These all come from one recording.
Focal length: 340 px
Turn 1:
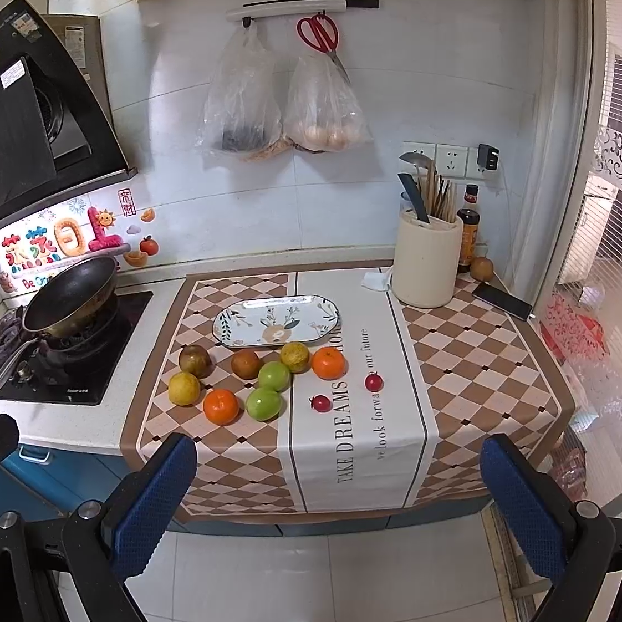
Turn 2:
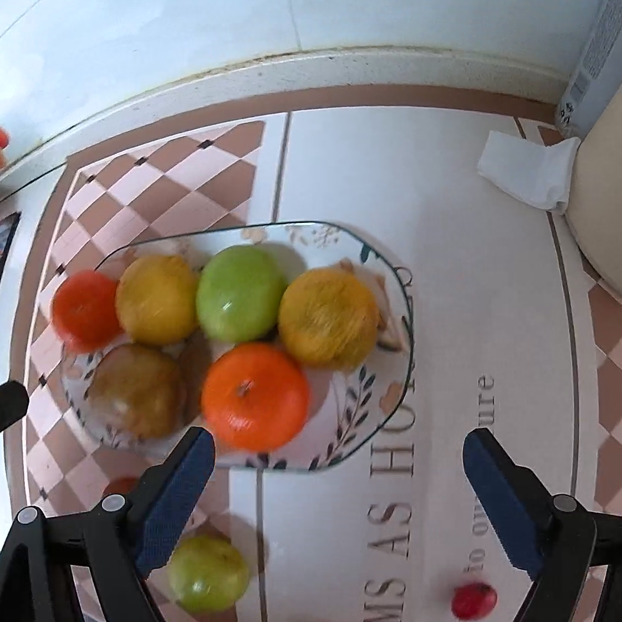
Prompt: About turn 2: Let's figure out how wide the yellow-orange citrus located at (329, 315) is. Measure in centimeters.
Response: About 5.2 cm.

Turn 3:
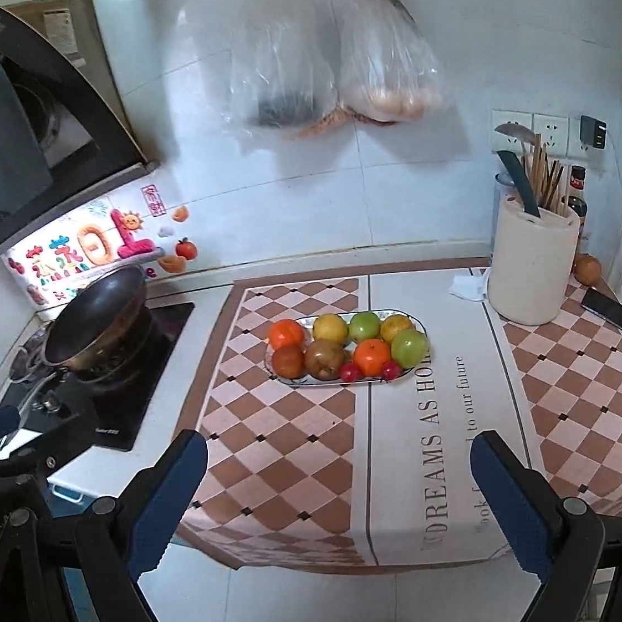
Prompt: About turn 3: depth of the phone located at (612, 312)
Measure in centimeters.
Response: About 52.7 cm.

